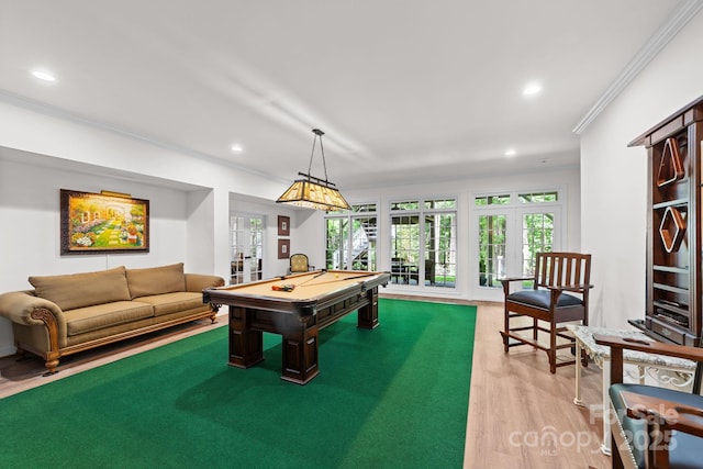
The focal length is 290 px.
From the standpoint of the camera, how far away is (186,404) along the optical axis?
223cm

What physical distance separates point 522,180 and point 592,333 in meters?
4.22

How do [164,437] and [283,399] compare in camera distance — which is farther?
[283,399]

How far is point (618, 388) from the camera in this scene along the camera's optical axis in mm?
1285

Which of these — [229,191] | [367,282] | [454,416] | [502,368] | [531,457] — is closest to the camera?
[531,457]

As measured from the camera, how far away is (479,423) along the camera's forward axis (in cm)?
203

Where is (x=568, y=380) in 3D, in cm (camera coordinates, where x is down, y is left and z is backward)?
(130, -193, -261)

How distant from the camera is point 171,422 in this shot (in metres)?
2.02

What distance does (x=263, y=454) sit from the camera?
5.65 feet

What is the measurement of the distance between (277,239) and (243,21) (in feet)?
18.7

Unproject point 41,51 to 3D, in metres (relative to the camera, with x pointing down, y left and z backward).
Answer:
(-1.31, 2.21, -2.09)

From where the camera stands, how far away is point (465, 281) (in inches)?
239

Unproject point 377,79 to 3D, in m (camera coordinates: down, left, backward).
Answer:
(-1.32, -0.22, -2.49)

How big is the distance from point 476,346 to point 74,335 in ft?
14.1

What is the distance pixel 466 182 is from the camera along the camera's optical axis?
240 inches

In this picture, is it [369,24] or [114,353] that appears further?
[114,353]

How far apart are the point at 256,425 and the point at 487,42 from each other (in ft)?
10.0

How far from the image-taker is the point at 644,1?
1.68 meters

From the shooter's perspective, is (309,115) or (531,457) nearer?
(531,457)

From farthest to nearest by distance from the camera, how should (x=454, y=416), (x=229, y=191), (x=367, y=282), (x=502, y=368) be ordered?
1. (x=229, y=191)
2. (x=367, y=282)
3. (x=502, y=368)
4. (x=454, y=416)

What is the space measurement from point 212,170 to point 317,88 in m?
2.91

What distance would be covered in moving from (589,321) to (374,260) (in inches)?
171

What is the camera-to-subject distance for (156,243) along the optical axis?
4.68 m
